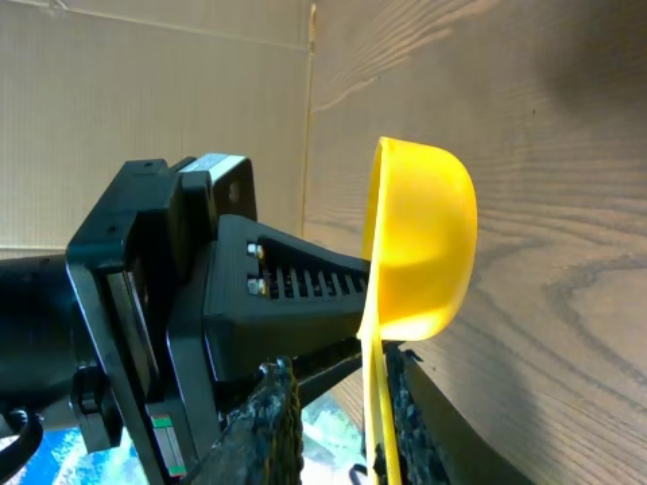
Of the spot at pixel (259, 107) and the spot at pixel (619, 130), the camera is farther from the spot at pixel (259, 107).
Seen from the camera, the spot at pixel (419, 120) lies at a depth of 44.1 cm.
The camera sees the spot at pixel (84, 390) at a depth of 11.6 cm.
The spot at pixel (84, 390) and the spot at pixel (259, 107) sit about 72.8 cm from each other.
